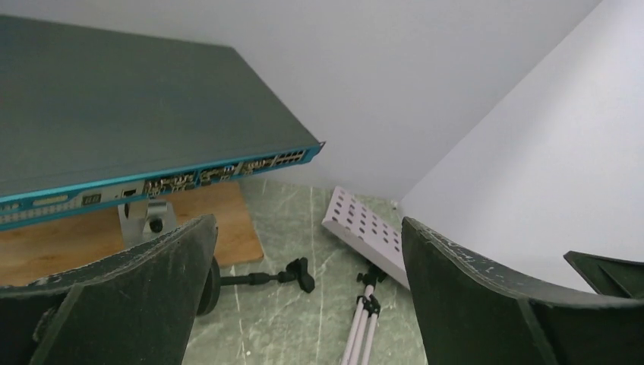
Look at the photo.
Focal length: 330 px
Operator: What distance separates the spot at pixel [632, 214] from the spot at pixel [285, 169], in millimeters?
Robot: Straight line: 787 mm.
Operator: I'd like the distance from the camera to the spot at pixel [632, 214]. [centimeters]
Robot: I'd estimate 66.1 cm.
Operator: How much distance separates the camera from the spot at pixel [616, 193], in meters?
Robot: Maybe 0.687 m.
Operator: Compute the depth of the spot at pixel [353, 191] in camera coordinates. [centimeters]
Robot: 108.8 cm or so.
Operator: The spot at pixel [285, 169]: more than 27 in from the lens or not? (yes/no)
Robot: yes
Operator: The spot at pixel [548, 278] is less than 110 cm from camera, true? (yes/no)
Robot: yes
